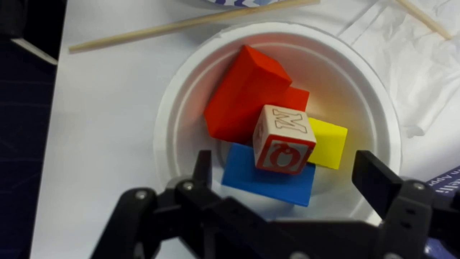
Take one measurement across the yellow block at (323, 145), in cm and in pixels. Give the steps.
Actual size ≈ 3.2 cm
Edges: (318, 165), (329, 123)
Size in the image = √((329 − 318)² + (165 − 123)²) = 43 px
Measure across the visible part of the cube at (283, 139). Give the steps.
Actual size ≈ 4.2 cm
Edges: (277, 172), (290, 109)
Size in the image = √((290 − 277)² + (172 − 109)²) = 64 px
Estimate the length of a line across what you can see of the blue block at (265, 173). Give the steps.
Actual size ≈ 6.3 cm
Edges: (225, 163), (312, 186)
Size in the image = √((312 − 225)² + (186 − 163)²) = 90 px
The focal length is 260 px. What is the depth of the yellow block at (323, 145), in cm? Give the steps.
Depth = focal length × actual size ÷ size in the image = 260 × 3.2 ÷ 43 = 19.3 cm
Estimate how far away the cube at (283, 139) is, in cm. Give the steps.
Depth = focal length × actual size ÷ size in the image = 260 × 4.2 ÷ 64 = 17.1 cm
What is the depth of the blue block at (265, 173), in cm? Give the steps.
Depth = focal length × actual size ÷ size in the image = 260 × 6.3 ÷ 90 = 18.2 cm
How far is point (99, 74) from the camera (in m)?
0.215
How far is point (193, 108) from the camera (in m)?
0.177
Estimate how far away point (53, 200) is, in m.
0.204
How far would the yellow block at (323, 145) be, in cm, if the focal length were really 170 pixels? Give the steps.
Depth = focal length × actual size ÷ size in the image = 170 × 3.2 ÷ 43 = 12.7 cm
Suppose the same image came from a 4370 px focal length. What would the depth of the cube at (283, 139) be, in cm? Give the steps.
Depth = focal length × actual size ÷ size in the image = 4370 × 4.2 ÷ 64 = 286.8 cm
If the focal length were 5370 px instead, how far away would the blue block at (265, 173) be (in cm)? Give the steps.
Depth = focal length × actual size ÷ size in the image = 5370 × 6.3 ÷ 90 = 375.9 cm
